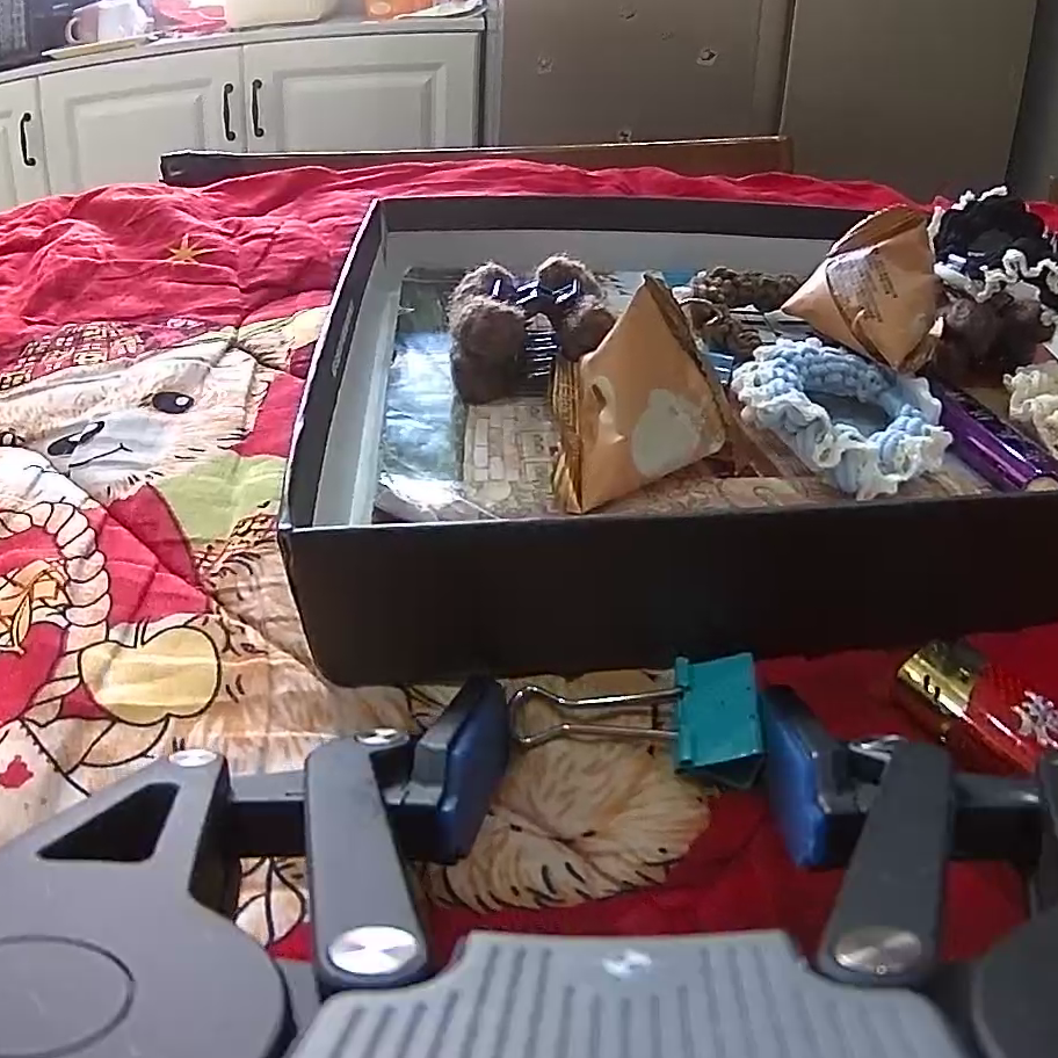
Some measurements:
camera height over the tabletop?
The camera is at 136 mm.
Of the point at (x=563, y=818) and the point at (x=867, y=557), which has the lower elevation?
The point at (x=563, y=818) is lower.
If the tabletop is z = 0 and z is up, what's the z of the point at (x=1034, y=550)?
It's 25 mm up.
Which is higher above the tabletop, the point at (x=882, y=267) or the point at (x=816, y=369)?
The point at (x=882, y=267) is higher.
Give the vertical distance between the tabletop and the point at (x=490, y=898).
Its height is 0 mm.
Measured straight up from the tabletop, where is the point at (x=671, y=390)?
Its height is 31 mm.
